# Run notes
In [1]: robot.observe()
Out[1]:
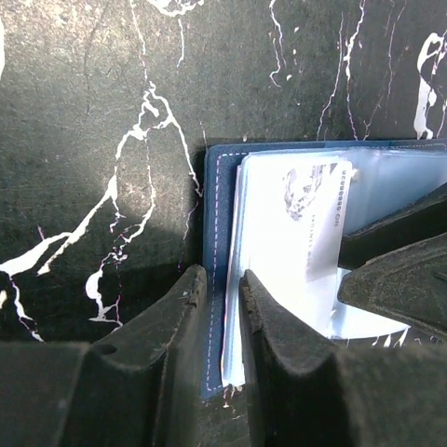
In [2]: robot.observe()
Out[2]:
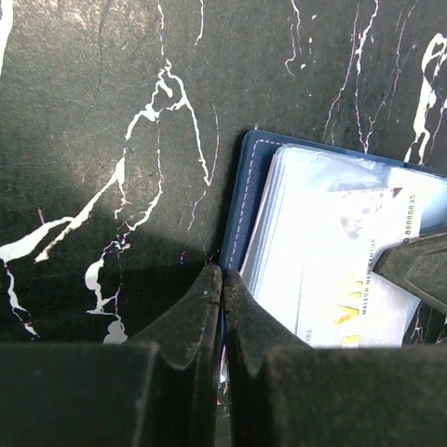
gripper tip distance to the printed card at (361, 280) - 7.5 cm.
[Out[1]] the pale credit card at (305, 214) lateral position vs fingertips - Right by 3.4 cm.
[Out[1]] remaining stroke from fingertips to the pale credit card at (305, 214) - 2.6 cm.
